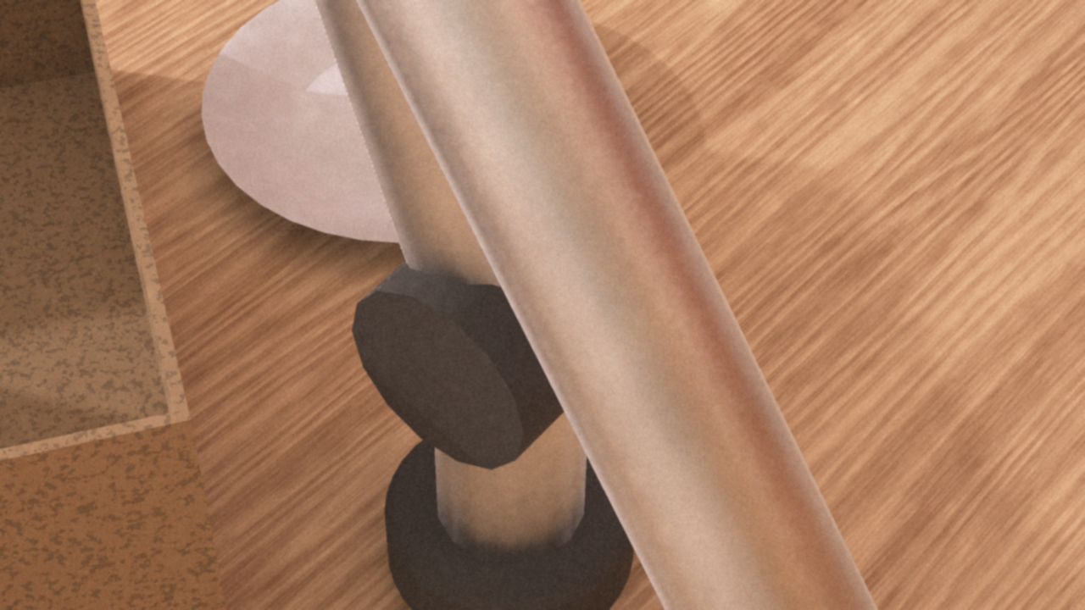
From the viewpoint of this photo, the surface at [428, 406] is 72.5 cm away.
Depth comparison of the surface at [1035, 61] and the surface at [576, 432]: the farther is the surface at [1035, 61].
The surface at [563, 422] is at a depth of 74.7 cm.
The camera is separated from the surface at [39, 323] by 93.0 cm.
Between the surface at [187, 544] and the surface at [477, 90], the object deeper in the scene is the surface at [187, 544].
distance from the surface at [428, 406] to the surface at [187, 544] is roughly 10.3 cm
